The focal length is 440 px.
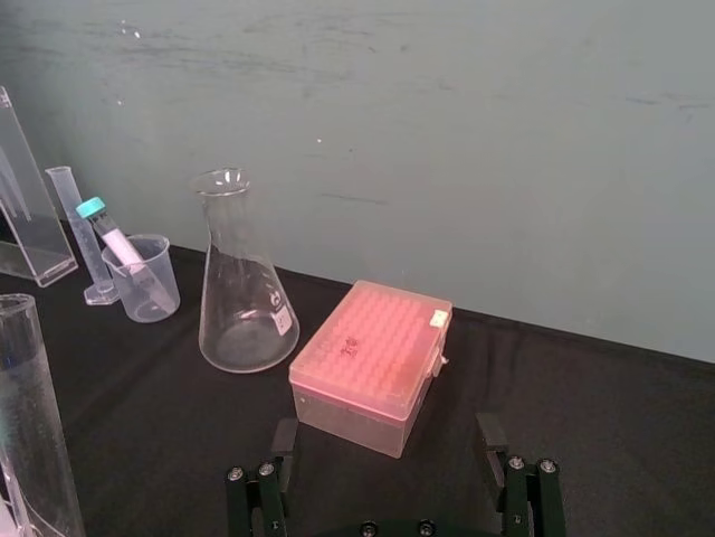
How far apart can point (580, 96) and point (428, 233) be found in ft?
0.90

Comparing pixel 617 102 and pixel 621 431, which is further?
pixel 617 102

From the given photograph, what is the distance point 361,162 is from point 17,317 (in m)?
0.58

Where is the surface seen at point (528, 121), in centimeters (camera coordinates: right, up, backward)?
(21.1, 19.5, -55.2)

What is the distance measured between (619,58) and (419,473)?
0.49 m

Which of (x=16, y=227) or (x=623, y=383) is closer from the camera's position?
(x=623, y=383)

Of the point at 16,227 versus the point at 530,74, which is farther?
the point at 530,74

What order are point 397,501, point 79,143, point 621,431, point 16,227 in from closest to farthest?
point 397,501, point 621,431, point 16,227, point 79,143

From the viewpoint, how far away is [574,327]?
26.73 inches

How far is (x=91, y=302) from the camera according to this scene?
432 millimetres

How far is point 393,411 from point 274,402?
0.11m

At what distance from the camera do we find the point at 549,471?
5.68 inches

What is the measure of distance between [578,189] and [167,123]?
2.206ft

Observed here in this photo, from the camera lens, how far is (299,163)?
2.336ft

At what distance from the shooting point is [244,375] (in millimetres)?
357

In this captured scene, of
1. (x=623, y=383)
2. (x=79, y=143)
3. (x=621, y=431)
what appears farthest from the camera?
(x=79, y=143)

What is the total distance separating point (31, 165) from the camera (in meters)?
0.42

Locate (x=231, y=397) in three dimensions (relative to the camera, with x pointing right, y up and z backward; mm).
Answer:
(-100, -94, -339)

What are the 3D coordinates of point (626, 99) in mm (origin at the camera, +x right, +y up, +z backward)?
(305, 204, -503)

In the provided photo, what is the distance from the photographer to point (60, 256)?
1.532 ft

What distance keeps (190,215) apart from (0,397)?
30.72 inches

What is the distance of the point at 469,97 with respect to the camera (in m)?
0.56

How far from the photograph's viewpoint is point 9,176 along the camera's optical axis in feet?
1.33
